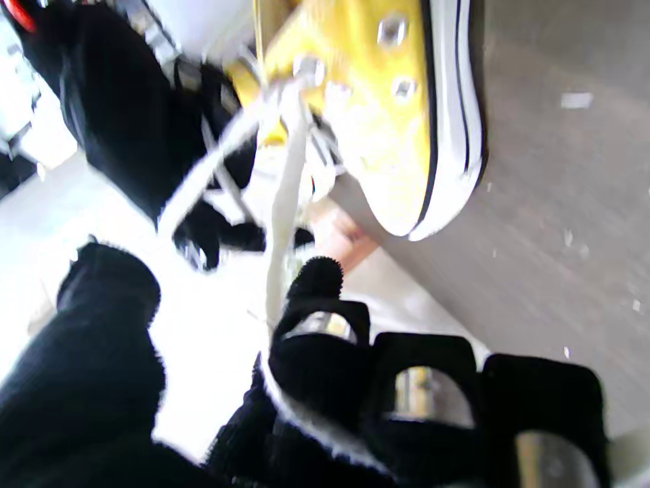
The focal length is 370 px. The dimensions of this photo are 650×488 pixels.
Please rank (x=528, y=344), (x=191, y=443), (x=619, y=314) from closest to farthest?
1. (x=619, y=314)
2. (x=528, y=344)
3. (x=191, y=443)

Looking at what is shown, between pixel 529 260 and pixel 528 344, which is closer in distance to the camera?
pixel 529 260

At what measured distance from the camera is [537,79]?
135 millimetres

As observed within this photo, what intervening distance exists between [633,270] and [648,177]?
0.181 ft

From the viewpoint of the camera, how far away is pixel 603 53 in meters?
0.108

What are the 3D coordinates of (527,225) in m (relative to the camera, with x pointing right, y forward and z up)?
(0.113, 0.204, 0.010)

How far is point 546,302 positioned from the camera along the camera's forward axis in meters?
0.246

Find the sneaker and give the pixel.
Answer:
(399, 122)

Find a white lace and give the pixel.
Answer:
(287, 183)

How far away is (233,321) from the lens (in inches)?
24.23

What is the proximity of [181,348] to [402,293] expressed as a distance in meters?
0.380

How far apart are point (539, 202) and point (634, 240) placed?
0.146ft

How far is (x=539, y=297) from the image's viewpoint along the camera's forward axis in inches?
9.81

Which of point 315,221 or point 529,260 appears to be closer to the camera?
point 529,260

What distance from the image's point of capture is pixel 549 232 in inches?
7.52

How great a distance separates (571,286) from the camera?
0.207 metres

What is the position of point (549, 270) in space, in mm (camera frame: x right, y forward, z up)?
(133, 215, -16)

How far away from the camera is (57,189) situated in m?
0.855

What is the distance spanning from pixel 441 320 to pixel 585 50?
1.484 feet
